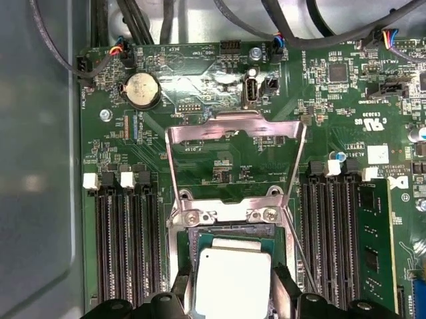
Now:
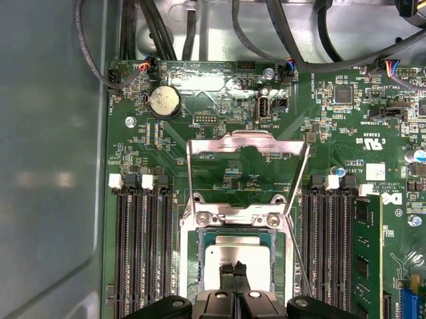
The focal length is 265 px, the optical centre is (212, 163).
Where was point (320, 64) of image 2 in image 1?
[311, 40]
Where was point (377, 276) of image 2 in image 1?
[389, 269]
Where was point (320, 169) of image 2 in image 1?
[318, 155]
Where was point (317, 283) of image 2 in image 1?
[322, 280]
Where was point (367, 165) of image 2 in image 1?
[369, 147]
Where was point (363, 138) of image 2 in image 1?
[363, 119]
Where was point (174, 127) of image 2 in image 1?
[154, 119]
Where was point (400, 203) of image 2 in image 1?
[406, 186]
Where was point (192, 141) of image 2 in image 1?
[172, 128]
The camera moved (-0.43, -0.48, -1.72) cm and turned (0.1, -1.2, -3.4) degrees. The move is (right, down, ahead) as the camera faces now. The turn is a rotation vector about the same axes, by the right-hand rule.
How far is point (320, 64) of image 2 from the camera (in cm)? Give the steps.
In image 1: (311, 40)
Lens distortion: small
With the camera's turn undone = (311, 40) rotated by (-0.1, 1.2, 3.4) degrees = (324, 46)
Parallax in y = 46 - 64 = -18 px
Pixels from centre = 46 - 163 = -117 px
Depth = (focal length * move down - pixels from centre * move ahead) / parallax = (265 * (-0.48) - (-117) * (-1.72)) / (-18) = (-127.2 - 201.24) / (-18) = -328.44 / (-18) = 18.2 cm
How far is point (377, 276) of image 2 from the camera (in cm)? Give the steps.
In image 1: (389, 269)
Lens distortion: small
With the camera's turn undone = (389, 269) rotated by (-0.1, 1.2, 3.4) degrees = (391, 282)
Parallax in x = 391 - 377 = 14 px
Pixels from centre = 391 - 212 = 179 px
Depth = (focal length * move right - pixels from centre * move ahead) / parallax = (265 * (-0.43) - 179 * (-1.72)) / 14 = (-113.95 - (-307.88)) / 14 = 193.93 / 14 = 13.9 cm
